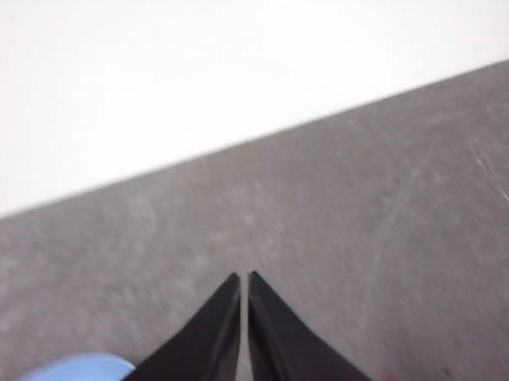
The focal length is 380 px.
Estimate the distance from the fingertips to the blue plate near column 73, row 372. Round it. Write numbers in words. Twenty-nine centimetres
